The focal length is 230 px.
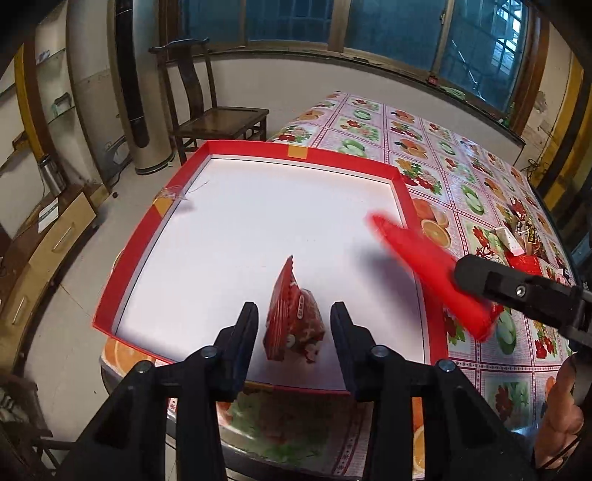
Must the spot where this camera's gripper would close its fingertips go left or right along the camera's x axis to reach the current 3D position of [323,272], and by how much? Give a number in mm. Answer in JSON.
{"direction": "right", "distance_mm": 24}

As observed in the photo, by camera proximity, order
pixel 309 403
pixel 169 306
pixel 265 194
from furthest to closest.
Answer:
pixel 265 194, pixel 169 306, pixel 309 403

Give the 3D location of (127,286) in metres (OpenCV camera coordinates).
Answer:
(-0.141, 0.032, 0.151)

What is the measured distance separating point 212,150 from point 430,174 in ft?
1.20

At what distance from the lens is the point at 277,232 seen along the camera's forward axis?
0.699 feet

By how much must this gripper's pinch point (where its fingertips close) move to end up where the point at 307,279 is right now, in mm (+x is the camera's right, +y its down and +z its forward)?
(11, -9, 55)

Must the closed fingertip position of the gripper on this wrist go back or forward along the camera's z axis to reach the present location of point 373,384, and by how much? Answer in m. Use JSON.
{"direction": "back", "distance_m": 0.066}

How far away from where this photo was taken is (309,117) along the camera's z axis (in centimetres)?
42.9

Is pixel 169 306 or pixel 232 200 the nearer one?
pixel 169 306

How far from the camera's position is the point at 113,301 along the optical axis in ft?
0.44

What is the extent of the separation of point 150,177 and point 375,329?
1911 millimetres

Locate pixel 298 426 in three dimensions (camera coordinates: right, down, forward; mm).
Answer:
(2, 117, 116)

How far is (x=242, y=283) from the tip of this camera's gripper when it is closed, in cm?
6.3

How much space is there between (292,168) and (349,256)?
0.473 feet

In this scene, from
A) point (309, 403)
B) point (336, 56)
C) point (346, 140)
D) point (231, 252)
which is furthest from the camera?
point (336, 56)

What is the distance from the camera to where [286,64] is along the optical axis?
42.05 inches

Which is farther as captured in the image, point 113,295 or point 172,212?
point 172,212

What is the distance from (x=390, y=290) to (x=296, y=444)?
0.479 feet

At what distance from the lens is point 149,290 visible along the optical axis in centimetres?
16.1

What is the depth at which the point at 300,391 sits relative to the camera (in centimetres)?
12.5

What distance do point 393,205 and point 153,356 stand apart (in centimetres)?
28.7

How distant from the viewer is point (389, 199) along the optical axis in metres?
0.27

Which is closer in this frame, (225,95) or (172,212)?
(172,212)

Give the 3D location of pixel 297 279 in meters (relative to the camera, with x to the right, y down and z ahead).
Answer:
(0.002, 0.025, 0.184)

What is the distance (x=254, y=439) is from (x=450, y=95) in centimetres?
158.1

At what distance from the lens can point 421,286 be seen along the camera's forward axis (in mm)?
185

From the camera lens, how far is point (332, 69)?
102.3 centimetres
